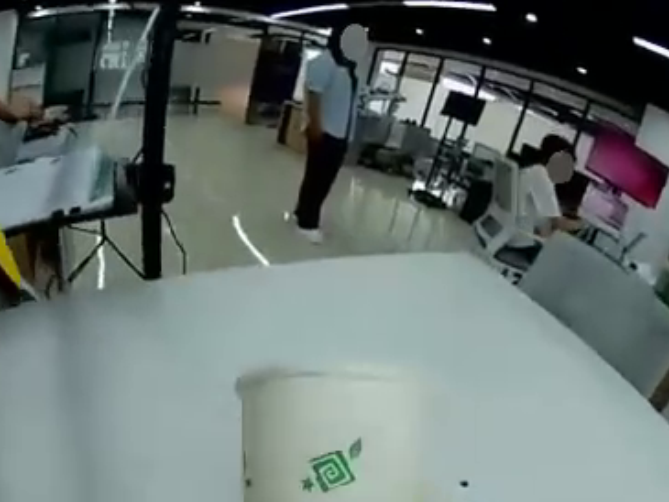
How far away from the viewer does the tripod @ [156, 140] sit? Report lengths in cm.
Answer: 53.2
How far away from the viewer does point [587, 350] sit? Report lengths in cm.
Answer: 71.2
How far away from the viewer does point [552, 416] sit? Report lengths in cm.
Answer: 48.2
How far away from the viewer does point [396, 270] sit? Report lengths in cm.
Answer: 78.9
